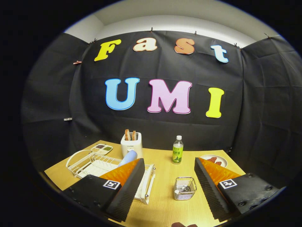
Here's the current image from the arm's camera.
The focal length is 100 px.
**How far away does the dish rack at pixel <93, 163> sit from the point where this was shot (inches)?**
19.0

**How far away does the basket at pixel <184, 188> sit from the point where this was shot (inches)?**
11.9

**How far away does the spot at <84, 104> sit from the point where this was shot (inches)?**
35.6

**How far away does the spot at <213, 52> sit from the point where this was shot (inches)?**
27.2

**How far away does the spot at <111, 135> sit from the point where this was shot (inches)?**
35.3

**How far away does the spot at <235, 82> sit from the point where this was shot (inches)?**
27.3

